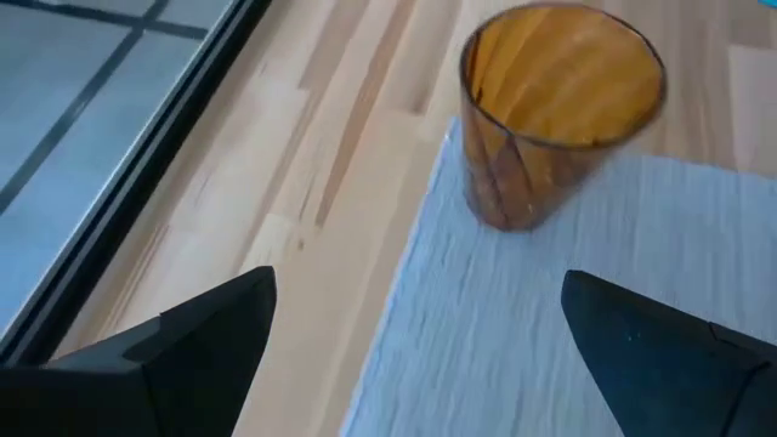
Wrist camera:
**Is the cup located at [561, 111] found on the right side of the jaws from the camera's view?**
Yes.

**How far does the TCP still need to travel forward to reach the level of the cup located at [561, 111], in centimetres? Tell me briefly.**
Estimated 14.4 centimeters.

